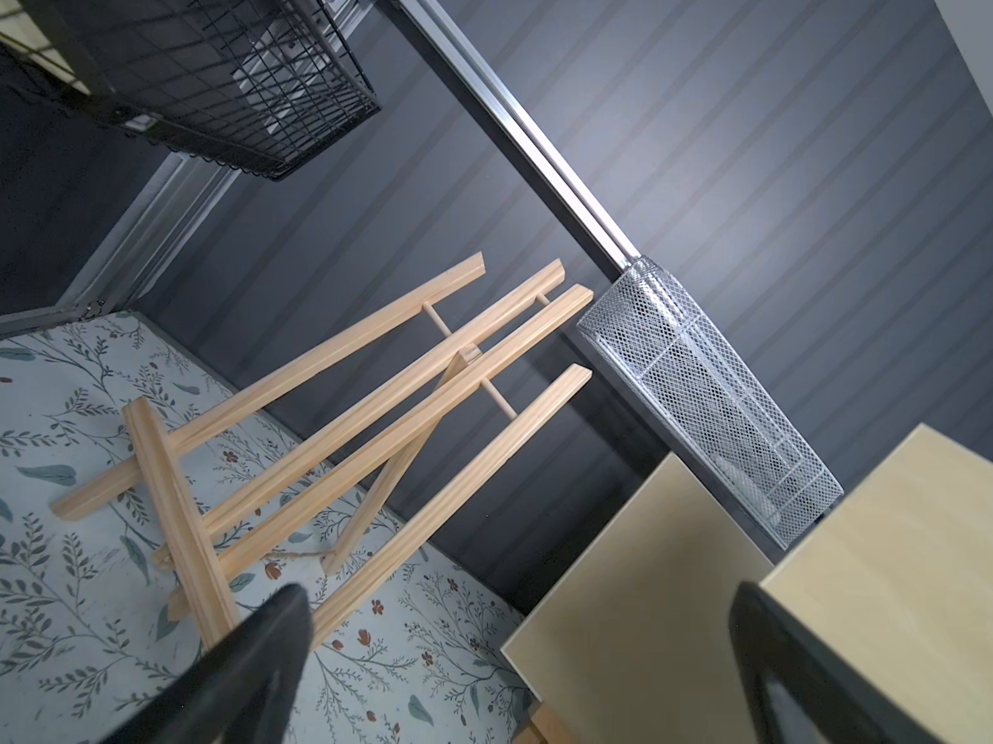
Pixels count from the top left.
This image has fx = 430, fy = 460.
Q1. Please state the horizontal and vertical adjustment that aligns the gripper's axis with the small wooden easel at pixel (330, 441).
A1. 5.2 inches left; 3.9 inches down.

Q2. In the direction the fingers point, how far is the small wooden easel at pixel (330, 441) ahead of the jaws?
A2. Approx. 7.4 inches.

